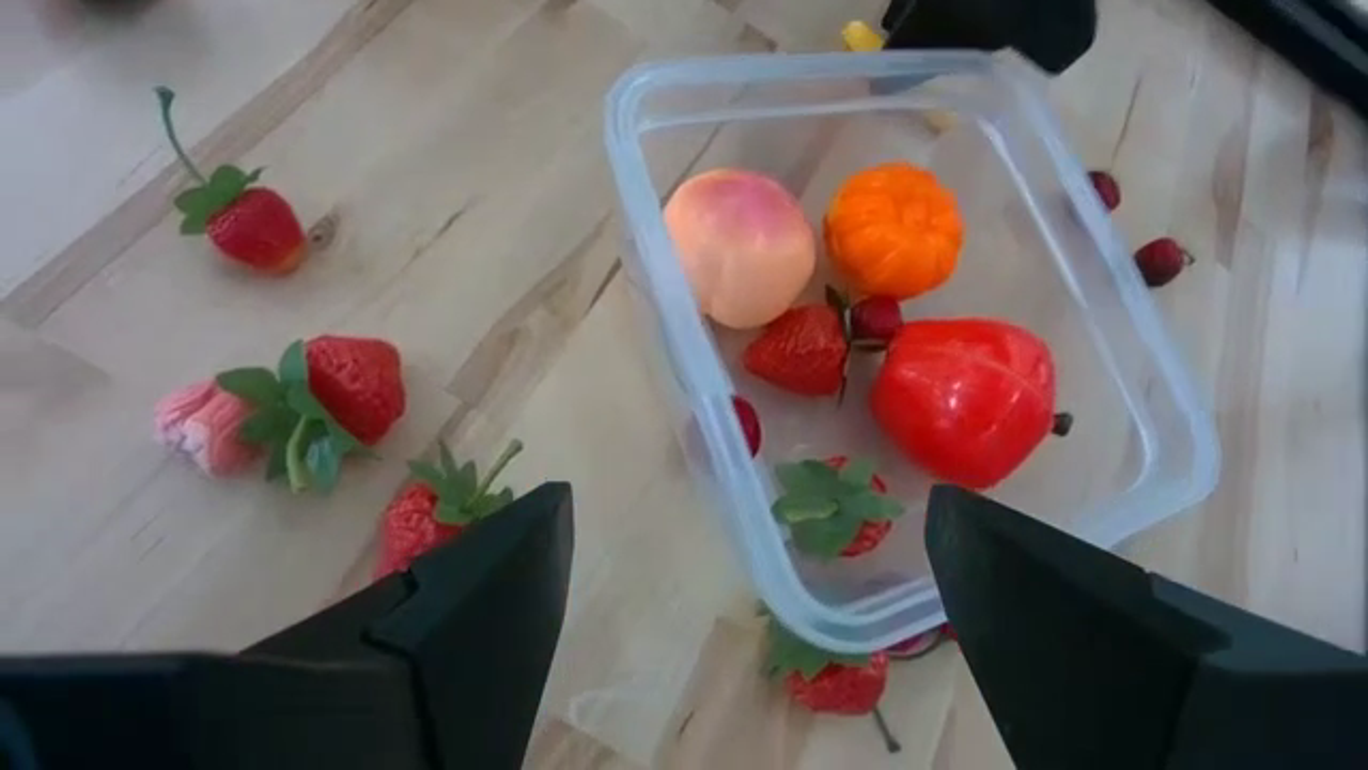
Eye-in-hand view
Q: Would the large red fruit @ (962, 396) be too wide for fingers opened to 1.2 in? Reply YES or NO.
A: YES
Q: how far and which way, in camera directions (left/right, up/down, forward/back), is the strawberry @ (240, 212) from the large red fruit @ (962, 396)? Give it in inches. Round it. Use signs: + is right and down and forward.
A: [-9, -2, -1]
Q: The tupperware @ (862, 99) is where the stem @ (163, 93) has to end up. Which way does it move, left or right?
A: right
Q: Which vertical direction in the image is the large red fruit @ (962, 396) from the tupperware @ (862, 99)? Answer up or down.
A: down
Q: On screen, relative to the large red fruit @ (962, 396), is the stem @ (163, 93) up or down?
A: up
